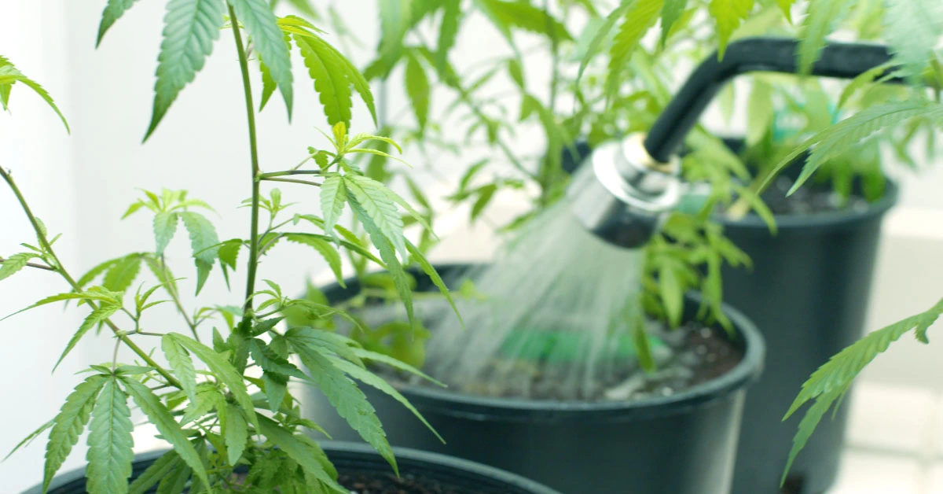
**Question:** Is the point at 586,305 or is the pot rim near 597,407 the farther one from the camera?
**Answer:** point at 586,305

**Question:** How far is the chrome fitting on spout from me, looking through this camera? Report lengths in millimeters. Number only.
**Answer:** 881

**Question:** Distance between the pot rim near 597,407 and the chrome fitting on spout near 624,193 please
Report lengths in millimeters. Number only.
**Answer:** 129

